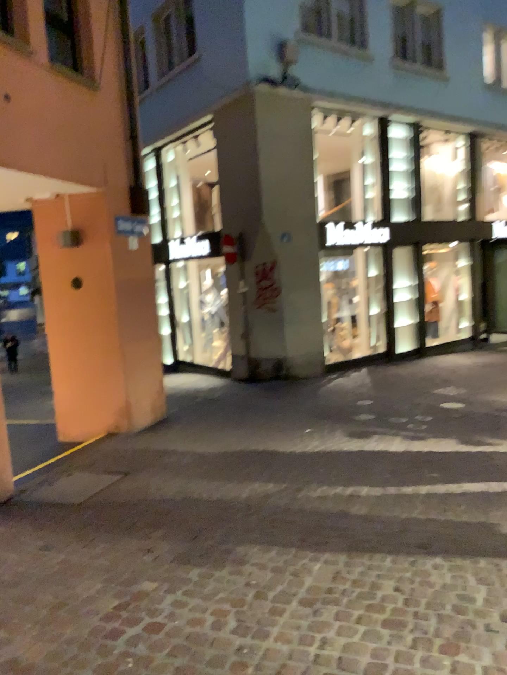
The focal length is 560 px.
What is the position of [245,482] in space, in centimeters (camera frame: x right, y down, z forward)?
(-5, 123, 454)

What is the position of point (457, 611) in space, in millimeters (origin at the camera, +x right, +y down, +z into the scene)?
(931, 1285, 2566)

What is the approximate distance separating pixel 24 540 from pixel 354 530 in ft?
6.82

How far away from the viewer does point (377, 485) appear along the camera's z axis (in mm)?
4348

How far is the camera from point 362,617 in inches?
101

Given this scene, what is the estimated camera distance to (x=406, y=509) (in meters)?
3.85

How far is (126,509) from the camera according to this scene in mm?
4035

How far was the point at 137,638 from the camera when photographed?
2.44 m

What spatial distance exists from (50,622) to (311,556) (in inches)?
55.5

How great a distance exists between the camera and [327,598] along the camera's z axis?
2736 mm

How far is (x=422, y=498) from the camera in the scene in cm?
403

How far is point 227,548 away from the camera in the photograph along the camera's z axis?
132 inches

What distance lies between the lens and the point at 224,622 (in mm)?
2555

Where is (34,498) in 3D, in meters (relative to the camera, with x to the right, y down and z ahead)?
(-1.66, 1.28, 4.28)
